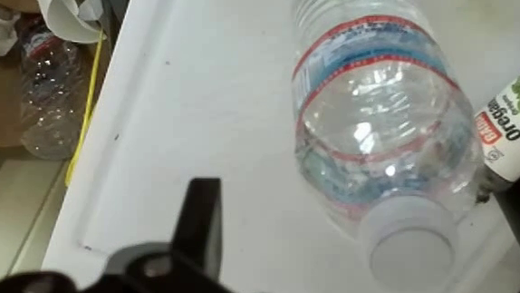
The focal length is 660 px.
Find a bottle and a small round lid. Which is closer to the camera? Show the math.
Bottle: at (386, 138), depth ≈ 20.7 cm
Small round lid: at (406, 227), depth ≈ 18.0 cm
Depths: 18.0 < 20.7
Closer to the camera: small round lid
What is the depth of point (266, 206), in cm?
42.8
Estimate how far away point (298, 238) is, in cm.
44.2
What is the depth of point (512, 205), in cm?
37.7
